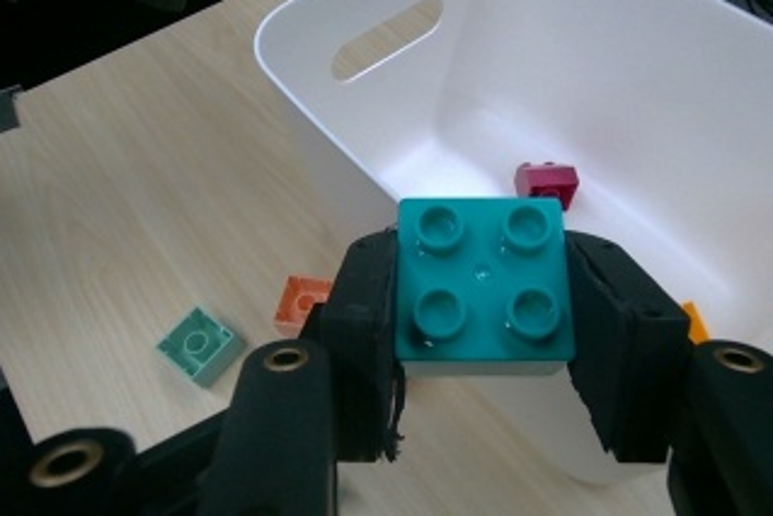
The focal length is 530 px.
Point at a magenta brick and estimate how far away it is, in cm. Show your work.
Location: (548, 182)
Edge pixels: (516, 170), (576, 189)
Size in the image = √((576 − 516)² + (189 − 170)²) = 63 px
True size ≈ 4.0 cm
Distance from the camera = focal length × true size / size in the image = 530 × 4.0 / 63 = 33.7 cm
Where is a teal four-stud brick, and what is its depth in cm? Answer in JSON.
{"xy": [483, 287], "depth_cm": 9.5}
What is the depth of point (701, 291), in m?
0.318
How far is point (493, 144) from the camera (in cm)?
38.4
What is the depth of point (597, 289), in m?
0.082
